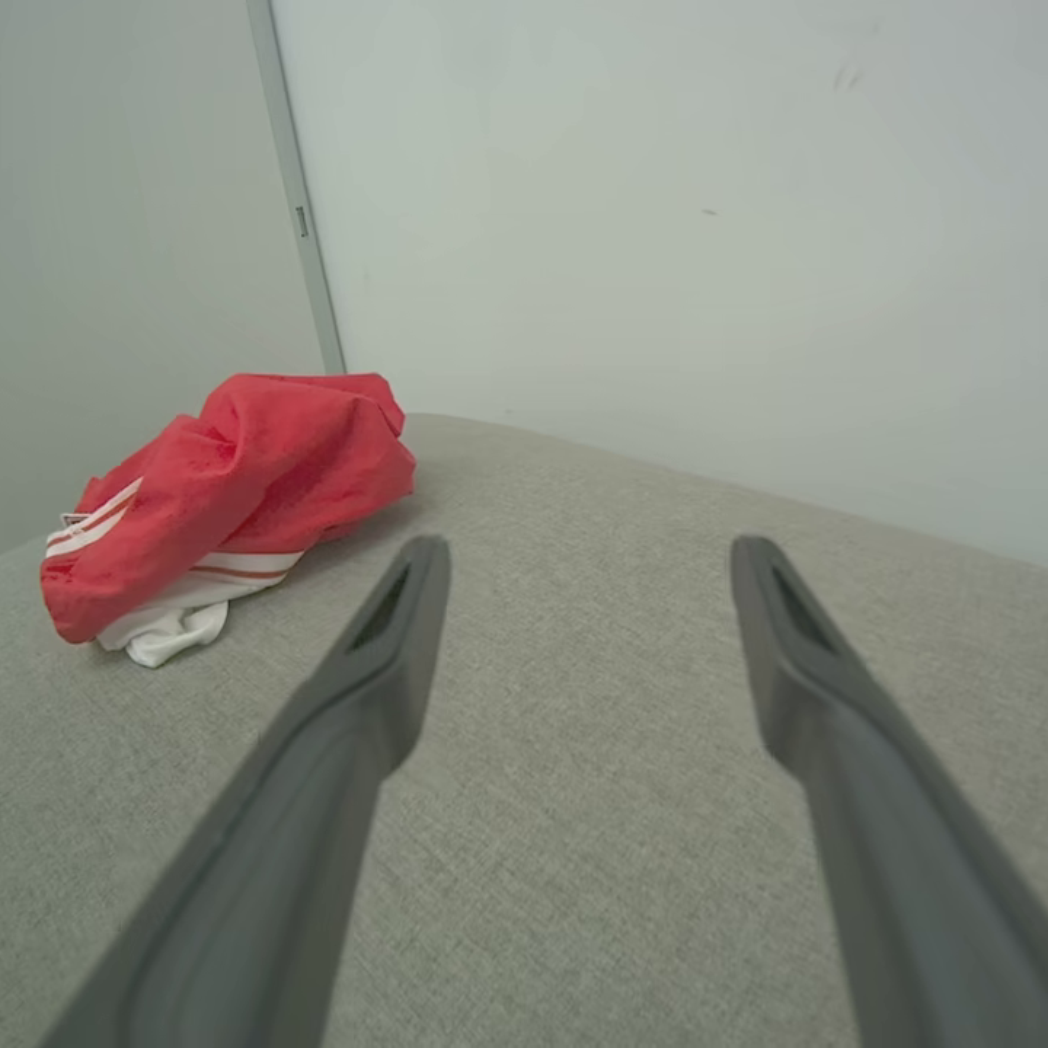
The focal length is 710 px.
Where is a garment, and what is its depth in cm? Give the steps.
Pixel: (237, 486)
Endpoints: (164, 429), (278, 582)
Size in pixels = sqrt((278 - 164)^2 + (582 - 429)^2) = 191 px
True size: about 9.5 cm
Distance from the camera = focal length * true size / size in pixels = 710 * 9.5 / 191 = 35.3 cm
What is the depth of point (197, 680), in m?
0.314
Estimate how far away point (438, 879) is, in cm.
22.4
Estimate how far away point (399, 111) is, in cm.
77.5
